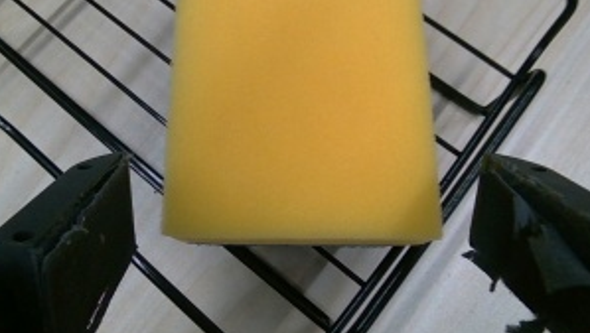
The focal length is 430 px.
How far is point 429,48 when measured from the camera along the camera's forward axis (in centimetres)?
19.1

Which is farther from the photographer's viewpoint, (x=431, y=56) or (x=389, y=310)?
(x=431, y=56)

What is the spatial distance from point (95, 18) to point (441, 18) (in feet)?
0.526

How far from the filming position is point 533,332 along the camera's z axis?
0.543 ft

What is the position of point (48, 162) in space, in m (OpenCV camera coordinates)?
(-0.082, -0.001, 0.136)

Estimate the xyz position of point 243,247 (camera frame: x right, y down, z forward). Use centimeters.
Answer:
(-2.1, 3.2, 17.0)

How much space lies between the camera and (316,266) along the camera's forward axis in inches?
6.65

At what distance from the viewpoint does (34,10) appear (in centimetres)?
19.7

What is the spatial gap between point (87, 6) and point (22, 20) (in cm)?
3.3

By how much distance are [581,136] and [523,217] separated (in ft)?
0.414

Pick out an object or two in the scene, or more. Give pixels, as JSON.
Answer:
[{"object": "low black wire basket", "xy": [490, 109]}, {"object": "yellow sponge", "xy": [300, 77]}]

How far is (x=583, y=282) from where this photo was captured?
0.070 meters

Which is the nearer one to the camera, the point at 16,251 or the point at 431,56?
the point at 16,251

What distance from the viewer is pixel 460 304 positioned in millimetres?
167

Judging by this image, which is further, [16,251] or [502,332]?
[502,332]

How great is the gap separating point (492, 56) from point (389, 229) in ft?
0.413

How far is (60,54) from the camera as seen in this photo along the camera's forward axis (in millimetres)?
192

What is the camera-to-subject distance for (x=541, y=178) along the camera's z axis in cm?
8.5
